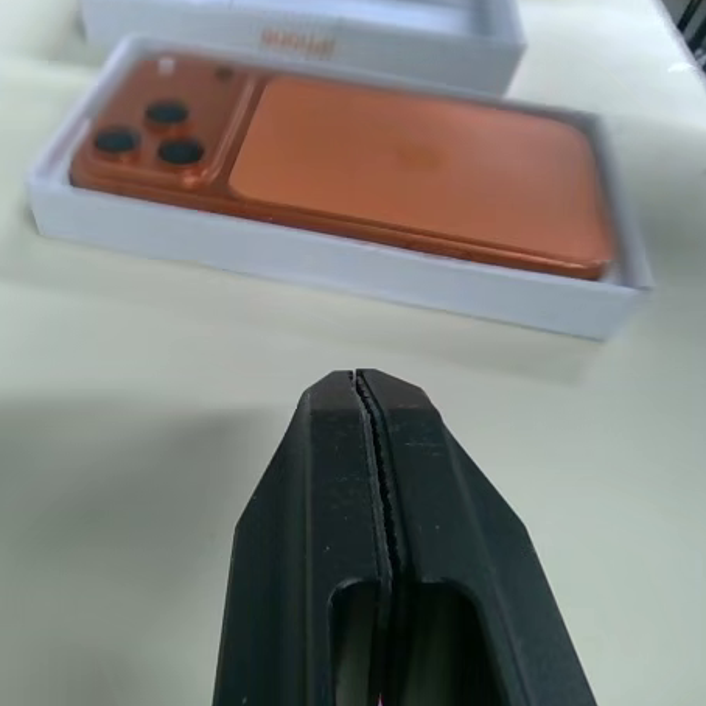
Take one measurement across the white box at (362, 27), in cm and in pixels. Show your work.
True span ≈ 19.2 cm
Edge pixels: (84, 27), (520, 27)
Span in the image = 520 - 84 = 436 px
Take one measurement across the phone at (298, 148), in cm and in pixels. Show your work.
True span ≈ 15.7 cm
Edge pixels: (100, 112), (606, 206)
Span in the image = √((606 - 100)² + (206 - 112)²) = 515 px
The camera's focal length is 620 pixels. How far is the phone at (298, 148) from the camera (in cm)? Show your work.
Distance = focal length × true span / span in the image = 620 × 15.7 / 515 = 18.9 cm
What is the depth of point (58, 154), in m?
0.191
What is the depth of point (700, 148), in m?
0.263
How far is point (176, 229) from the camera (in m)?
0.175
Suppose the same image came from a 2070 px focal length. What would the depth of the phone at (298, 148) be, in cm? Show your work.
Distance = focal length × true span / span in the image = 2070 × 15.7 / 515 = 63.1 cm
